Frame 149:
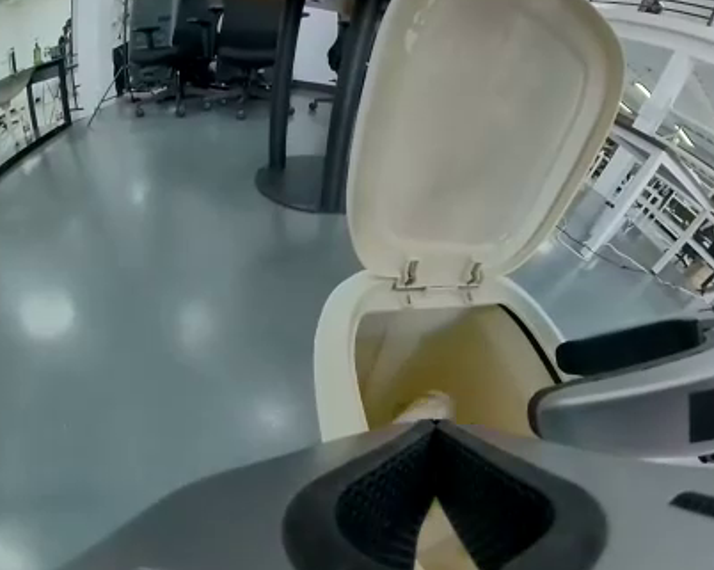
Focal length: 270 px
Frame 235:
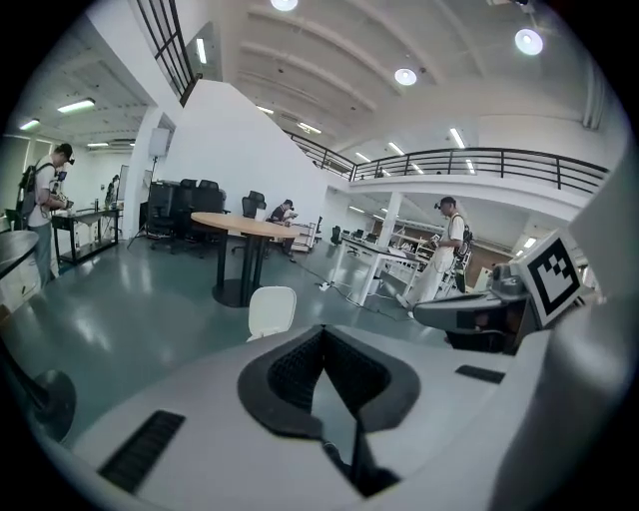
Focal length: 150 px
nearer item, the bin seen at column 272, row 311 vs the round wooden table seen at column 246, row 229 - the bin
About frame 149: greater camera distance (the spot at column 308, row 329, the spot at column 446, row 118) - the spot at column 308, row 329
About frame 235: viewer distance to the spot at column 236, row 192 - 254.5 cm
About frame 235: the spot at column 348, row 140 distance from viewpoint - 547.3 cm
